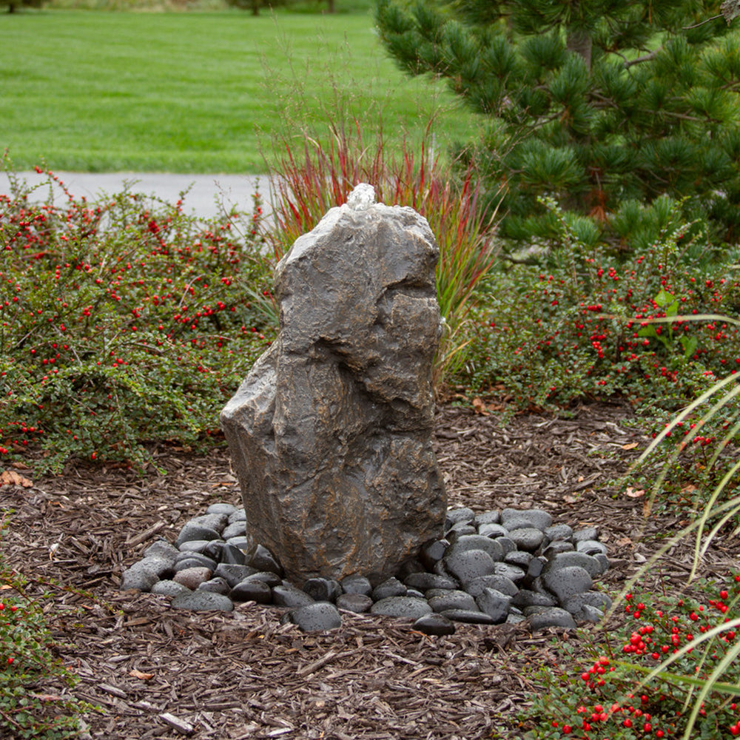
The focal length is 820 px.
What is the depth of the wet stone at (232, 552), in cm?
319.9
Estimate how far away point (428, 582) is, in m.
3.061
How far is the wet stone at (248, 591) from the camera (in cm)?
292.8
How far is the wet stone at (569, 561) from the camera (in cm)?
306.8
